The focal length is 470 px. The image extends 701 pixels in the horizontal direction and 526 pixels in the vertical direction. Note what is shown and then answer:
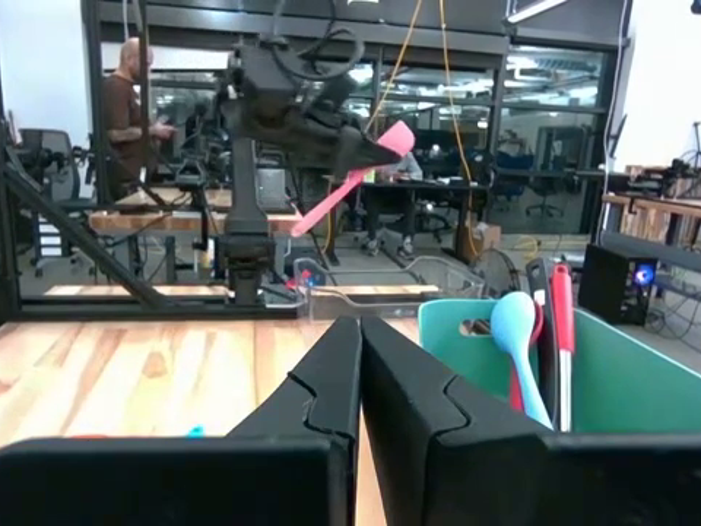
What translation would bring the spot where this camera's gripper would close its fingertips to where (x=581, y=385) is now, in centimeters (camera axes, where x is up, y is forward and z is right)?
(-10.8, 39.5, 23.4)

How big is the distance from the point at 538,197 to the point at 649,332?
6.932ft

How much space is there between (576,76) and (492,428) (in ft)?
18.073

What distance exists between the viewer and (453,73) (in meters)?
4.621

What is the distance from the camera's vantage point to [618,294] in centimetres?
330.8

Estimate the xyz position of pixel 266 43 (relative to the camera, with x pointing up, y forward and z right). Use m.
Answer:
(0.236, 0.506, -0.091)

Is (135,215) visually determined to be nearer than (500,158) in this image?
Yes

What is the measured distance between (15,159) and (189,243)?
107.1cm

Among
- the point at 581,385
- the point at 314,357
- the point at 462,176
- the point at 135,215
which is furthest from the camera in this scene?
the point at 462,176

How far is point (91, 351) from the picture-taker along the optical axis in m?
0.615

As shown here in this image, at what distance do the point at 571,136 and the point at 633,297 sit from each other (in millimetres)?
2191

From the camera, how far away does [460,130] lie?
186.64 inches

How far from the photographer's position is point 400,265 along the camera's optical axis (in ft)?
14.346

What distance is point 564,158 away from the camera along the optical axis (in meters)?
4.928

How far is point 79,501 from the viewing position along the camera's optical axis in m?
0.034

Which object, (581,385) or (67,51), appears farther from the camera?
(67,51)

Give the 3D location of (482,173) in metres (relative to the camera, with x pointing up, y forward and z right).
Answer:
(0.896, 4.830, 1.308)

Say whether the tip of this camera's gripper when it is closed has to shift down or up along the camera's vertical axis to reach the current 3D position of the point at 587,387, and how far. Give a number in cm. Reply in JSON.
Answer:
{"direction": "down", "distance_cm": 10.8}

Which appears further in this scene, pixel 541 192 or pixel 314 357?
pixel 541 192

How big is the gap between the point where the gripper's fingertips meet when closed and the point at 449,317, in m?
0.438

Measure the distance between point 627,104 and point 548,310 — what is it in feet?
15.752

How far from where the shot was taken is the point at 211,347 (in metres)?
0.657

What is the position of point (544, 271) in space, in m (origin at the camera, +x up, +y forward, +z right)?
(-0.009, 0.562, 0.222)

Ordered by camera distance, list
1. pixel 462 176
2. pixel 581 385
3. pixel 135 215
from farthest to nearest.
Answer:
pixel 462 176
pixel 135 215
pixel 581 385

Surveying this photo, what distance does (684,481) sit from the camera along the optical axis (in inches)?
1.46

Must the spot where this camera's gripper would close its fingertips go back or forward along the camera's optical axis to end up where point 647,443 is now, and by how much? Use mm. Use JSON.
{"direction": "back", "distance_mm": 73}

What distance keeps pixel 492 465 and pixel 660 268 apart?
4001mm
